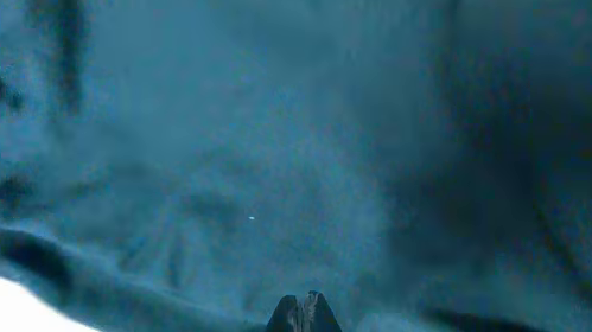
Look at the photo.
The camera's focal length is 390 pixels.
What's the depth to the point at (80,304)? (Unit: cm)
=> Close to 18.3 cm.
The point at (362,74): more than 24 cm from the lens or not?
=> no
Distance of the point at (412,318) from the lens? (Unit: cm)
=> Maybe 13.0 cm.
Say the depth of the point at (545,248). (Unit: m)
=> It's about 0.122 m away.
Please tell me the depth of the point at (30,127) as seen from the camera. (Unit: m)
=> Looks like 0.188 m.
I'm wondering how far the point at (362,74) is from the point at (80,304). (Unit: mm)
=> About 168 mm apart.
